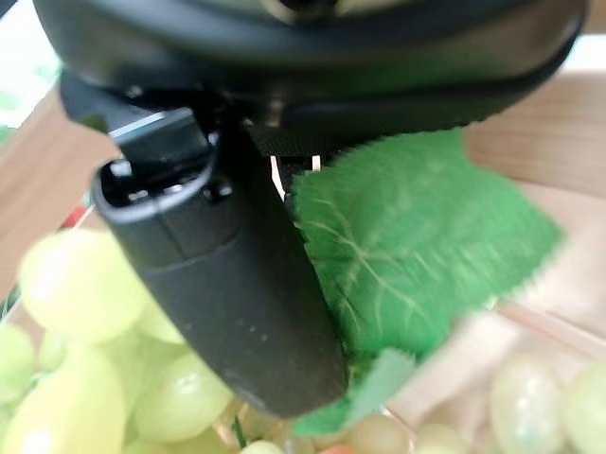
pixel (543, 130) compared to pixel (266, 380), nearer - pixel (266, 380)
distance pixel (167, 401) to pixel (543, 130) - 14.5 centimeters
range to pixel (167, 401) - 8.4 centimeters
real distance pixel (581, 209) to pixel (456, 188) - 5.3 centimeters
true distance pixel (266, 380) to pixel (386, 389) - 4.2 centimeters
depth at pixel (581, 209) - 9.6 centimeters
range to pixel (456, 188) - 8.2 centimeters
